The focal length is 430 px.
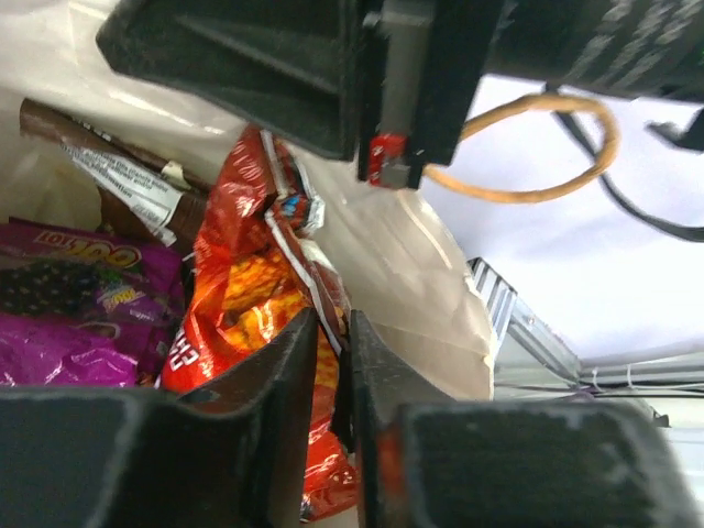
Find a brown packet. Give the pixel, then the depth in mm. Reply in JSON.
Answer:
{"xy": [120, 176], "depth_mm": 207}

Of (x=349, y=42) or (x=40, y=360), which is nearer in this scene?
(x=349, y=42)

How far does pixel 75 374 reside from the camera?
21.0 centimetres

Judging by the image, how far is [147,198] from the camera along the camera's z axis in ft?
0.700

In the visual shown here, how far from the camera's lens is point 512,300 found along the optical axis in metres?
0.683

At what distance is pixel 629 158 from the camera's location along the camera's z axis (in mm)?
460

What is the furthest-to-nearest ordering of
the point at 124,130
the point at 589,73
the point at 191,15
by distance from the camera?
the point at 124,130
the point at 191,15
the point at 589,73

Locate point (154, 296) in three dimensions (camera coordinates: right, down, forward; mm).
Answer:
(-134, 20, 294)

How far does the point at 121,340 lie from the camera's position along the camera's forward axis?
239 mm

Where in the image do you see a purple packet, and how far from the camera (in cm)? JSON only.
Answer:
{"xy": [77, 319], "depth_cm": 25.1}

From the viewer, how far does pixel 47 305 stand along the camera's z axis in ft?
0.821

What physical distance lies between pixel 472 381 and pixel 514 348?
0.609 meters

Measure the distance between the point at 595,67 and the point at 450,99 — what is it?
29 millimetres

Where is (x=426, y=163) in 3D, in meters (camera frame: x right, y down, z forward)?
(0.018, -0.024, 0.102)

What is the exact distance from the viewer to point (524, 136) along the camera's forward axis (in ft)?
1.619

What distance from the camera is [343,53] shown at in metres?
0.090

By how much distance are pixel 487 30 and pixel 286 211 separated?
11.4cm

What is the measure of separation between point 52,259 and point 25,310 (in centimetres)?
5.7

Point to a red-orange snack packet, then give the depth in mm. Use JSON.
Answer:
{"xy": [237, 297], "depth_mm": 172}

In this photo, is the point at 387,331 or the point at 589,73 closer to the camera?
the point at 589,73
